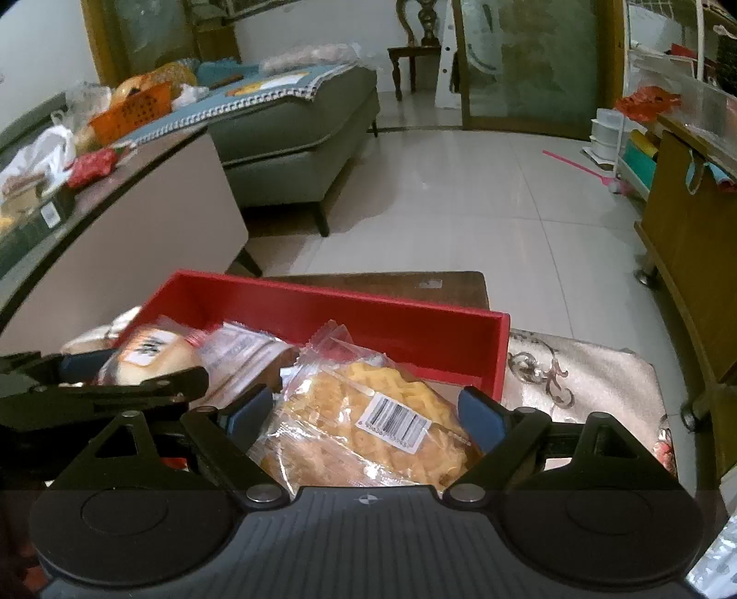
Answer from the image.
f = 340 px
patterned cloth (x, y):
<584, 382>
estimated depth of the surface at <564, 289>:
0.65 metres
